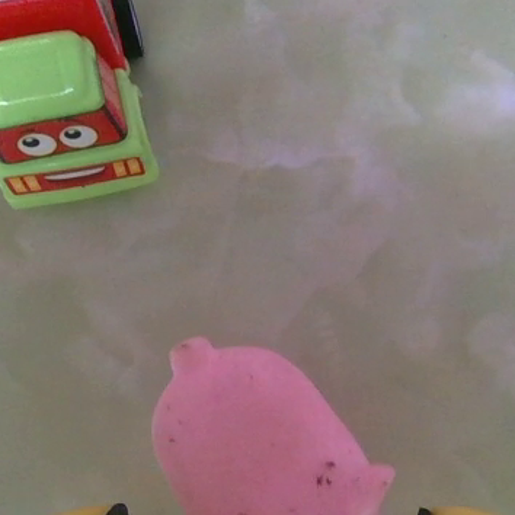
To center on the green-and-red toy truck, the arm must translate left.
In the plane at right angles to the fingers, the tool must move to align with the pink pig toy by 0.001 m left and 0.009 m up.
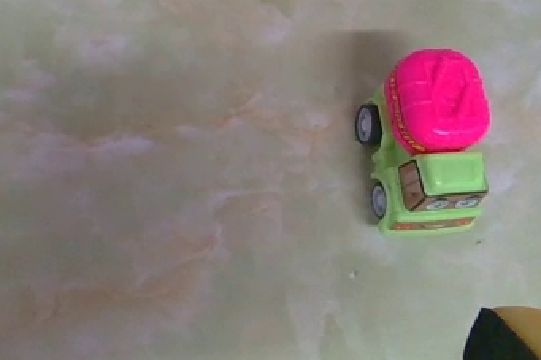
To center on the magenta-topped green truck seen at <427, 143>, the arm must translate right.
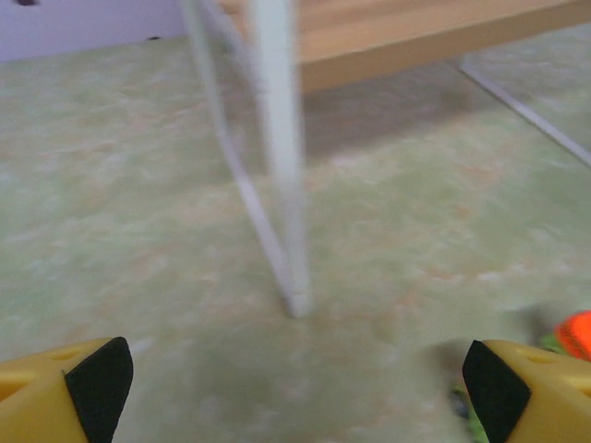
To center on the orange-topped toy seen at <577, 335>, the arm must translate right.
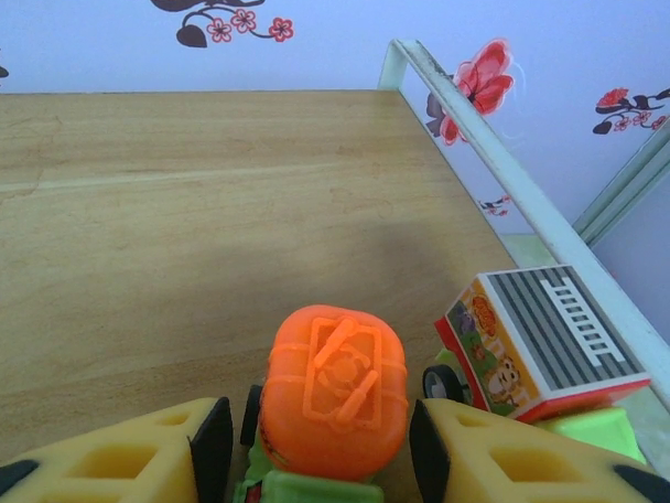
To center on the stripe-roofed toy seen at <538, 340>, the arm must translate right.
